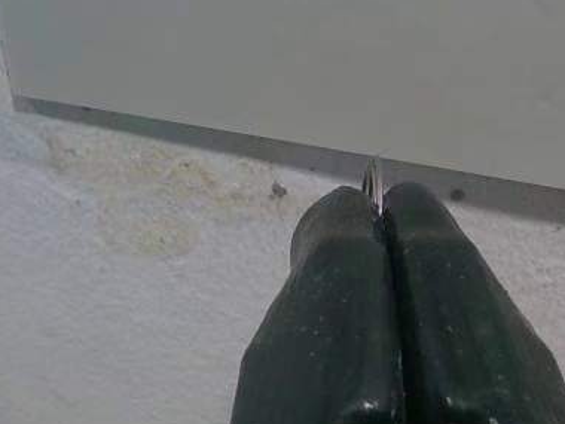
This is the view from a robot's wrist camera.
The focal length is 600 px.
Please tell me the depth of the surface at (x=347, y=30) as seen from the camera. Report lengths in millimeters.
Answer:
134 mm.
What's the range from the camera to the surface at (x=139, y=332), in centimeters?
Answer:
22 cm.
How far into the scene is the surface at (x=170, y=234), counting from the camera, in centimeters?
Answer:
19 cm.
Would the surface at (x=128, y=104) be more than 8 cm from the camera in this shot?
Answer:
Yes.
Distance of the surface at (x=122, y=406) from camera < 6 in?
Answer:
No.
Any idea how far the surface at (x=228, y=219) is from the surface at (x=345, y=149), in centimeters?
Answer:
5 cm.
